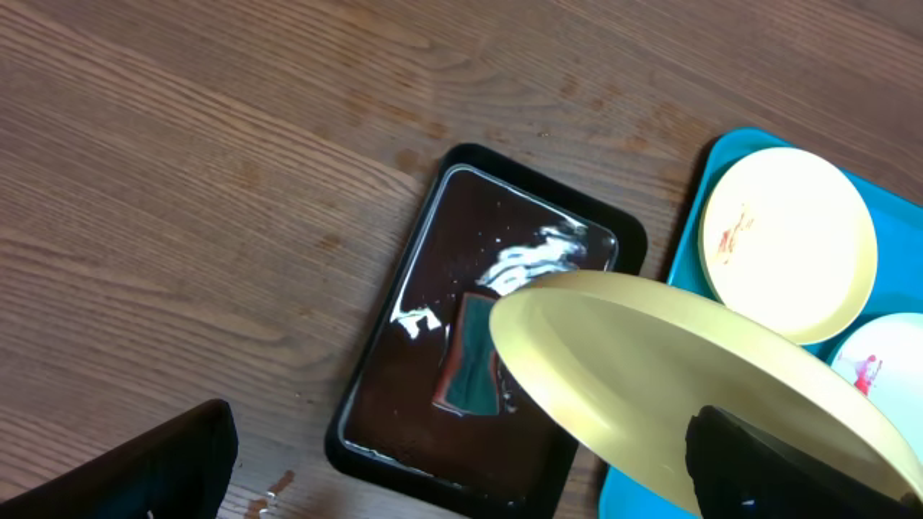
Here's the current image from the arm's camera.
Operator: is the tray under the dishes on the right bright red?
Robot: no, that tray is blue
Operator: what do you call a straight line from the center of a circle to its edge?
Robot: it's called a radius.
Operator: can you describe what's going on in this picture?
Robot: a dark gripper is at the bottom of the view, with a pale yellow dish tilted between its fingers. beneath it on a wooden surface is a black-rimmed tray with a teal sponge-like pad in it, and to the right a blue tray holds two more dishes with reddish marks on them. there are some wet-looking spots on the wood too.
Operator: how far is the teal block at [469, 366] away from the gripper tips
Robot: 0.306 meters
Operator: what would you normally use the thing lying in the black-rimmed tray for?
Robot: scrubbing or wiping dishes
